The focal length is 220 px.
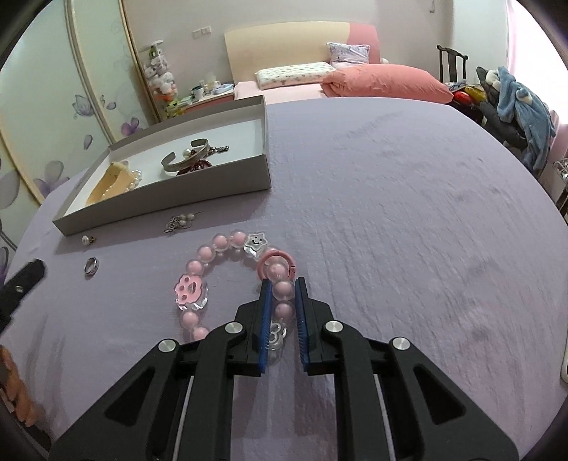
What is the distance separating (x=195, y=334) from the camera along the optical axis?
111 mm

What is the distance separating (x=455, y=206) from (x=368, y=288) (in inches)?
4.72

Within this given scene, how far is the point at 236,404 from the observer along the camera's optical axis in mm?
86

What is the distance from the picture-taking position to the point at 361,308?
114 millimetres

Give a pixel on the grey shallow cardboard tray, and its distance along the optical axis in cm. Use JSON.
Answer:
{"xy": [199, 193], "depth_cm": 18.2}

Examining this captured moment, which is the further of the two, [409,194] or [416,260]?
[409,194]

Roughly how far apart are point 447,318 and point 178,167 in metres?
0.284

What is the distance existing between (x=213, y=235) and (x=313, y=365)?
0.412 feet

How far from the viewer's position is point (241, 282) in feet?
0.442

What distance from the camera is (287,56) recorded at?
152.4 cm

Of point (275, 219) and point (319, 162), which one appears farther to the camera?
point (319, 162)

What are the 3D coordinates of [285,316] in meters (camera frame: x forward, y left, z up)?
(0.115, -0.001, -0.048)

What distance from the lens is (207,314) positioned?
0.122m

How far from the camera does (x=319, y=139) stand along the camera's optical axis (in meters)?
0.238

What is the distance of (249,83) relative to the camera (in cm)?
159.7

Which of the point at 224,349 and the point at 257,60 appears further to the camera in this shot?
the point at 257,60

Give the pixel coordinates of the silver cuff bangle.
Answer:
(188, 157)

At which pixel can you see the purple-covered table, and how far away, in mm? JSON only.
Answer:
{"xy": [408, 220], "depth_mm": 149}

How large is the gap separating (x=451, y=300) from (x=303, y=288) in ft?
0.321

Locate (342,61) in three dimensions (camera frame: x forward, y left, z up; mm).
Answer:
(1489, -531, 1526)
